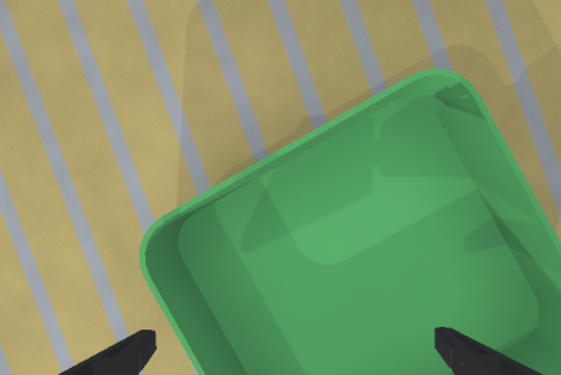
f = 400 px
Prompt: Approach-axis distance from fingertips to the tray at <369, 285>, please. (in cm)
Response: 6.1

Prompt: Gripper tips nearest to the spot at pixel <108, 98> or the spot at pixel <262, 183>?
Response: spot at pixel <262, 183>

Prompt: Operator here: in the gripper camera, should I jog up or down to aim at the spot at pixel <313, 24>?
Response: up

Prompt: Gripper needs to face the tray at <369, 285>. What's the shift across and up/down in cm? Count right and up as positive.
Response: (4.0, 0.0)

